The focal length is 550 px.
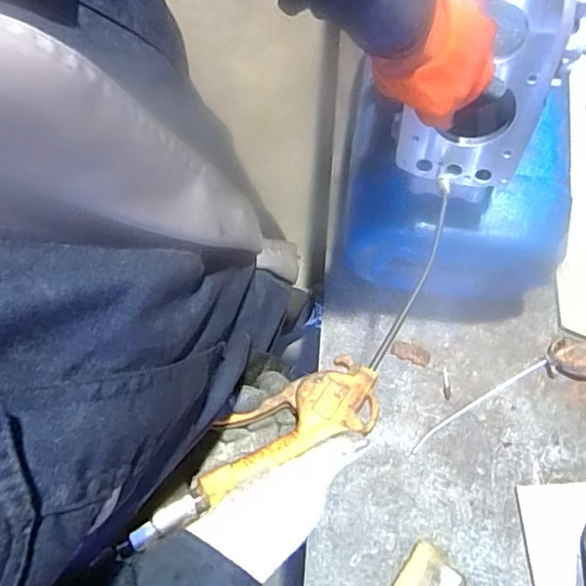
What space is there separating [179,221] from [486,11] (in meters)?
0.337

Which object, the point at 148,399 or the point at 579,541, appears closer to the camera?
the point at 148,399

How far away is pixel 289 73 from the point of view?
1.463m

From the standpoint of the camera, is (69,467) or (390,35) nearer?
(69,467)

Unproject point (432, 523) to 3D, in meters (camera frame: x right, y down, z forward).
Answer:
(0.196, 0.321, 0.779)

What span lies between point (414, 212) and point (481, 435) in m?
0.367

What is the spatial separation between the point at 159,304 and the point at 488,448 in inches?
27.59

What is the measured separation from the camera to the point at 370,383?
1.299ft

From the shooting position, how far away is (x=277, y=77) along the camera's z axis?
146.6 cm

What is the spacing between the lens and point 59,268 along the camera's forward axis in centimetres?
19.0

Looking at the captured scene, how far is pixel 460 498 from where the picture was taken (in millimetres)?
784

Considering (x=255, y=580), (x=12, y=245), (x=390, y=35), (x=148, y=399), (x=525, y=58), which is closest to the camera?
(x=12, y=245)

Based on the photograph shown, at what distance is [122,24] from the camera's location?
8.10 inches

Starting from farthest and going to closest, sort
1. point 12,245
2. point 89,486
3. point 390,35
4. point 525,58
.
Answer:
point 525,58, point 390,35, point 89,486, point 12,245

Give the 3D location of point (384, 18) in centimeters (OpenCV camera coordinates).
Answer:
(6.4, -19.2, 37.4)

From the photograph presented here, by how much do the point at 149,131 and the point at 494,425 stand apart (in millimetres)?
750

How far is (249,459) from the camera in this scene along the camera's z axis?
13.99 inches

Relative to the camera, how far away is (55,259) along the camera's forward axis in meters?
0.189

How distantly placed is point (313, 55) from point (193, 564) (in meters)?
1.383

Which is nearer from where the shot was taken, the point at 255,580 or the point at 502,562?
the point at 255,580

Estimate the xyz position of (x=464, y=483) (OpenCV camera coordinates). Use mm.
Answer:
(246, 271, 790)

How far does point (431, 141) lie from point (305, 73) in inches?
40.08

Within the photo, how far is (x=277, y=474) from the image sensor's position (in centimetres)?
33.7
